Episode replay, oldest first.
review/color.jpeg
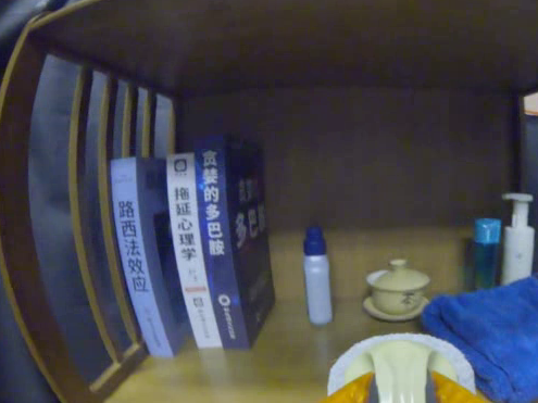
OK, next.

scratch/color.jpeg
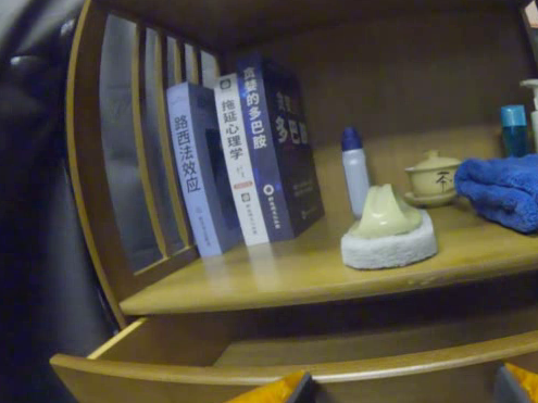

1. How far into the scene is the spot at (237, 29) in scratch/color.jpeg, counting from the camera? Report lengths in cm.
50.4 centimeters
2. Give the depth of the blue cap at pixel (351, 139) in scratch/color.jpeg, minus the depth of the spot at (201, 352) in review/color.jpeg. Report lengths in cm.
8.6 centimeters
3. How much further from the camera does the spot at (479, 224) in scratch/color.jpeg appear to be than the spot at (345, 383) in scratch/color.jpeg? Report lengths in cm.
15.9 centimeters
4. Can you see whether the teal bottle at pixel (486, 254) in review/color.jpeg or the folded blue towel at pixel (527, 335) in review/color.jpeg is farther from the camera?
the teal bottle
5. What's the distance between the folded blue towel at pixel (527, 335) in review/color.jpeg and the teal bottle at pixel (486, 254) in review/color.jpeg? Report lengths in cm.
21.4 centimeters
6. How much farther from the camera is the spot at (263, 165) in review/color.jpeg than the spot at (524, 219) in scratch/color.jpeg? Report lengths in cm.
30.1 centimeters
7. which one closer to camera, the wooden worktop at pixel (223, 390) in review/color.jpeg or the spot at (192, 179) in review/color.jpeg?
the wooden worktop at pixel (223, 390) in review/color.jpeg
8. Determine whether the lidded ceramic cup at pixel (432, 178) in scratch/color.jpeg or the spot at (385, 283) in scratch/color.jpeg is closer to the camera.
the spot at (385, 283) in scratch/color.jpeg
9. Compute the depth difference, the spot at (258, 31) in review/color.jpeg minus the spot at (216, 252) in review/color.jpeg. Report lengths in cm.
-7.6 centimeters
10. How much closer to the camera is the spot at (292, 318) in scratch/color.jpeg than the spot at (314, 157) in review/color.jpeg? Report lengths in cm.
6.9 centimeters
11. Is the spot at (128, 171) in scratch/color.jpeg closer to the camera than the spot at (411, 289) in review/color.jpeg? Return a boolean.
false
